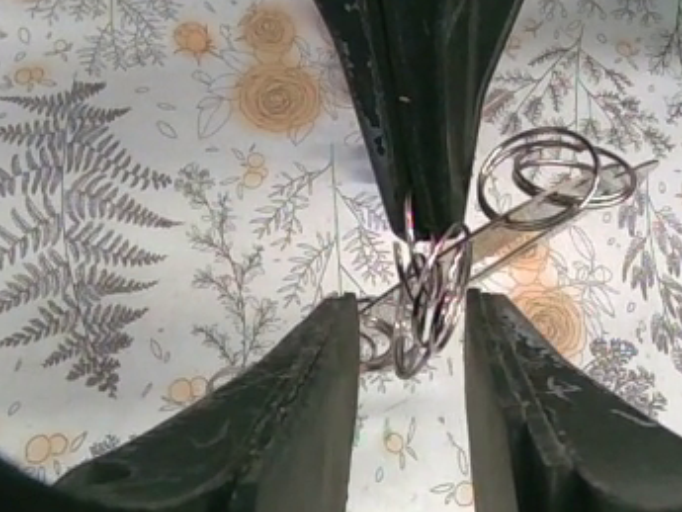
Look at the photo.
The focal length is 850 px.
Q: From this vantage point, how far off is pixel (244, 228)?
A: 40.4 cm
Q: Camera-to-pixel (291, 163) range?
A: 41.8 cm
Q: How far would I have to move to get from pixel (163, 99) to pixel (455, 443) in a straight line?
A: 21.7 cm
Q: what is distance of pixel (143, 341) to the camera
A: 38.1 cm
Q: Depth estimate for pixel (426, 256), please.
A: 16.0 cm
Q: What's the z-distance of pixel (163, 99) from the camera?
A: 42.7 cm
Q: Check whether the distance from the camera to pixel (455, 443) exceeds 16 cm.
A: Yep
